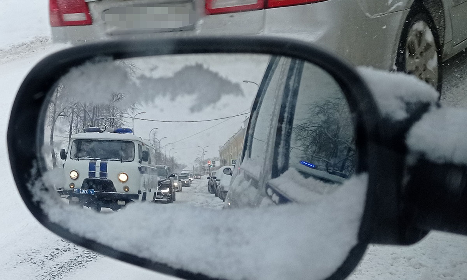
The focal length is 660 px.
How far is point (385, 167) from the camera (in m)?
1.599
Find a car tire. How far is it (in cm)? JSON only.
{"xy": [420, 48], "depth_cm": 411.5}
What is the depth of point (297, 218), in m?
1.801
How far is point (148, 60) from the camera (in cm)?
199.0
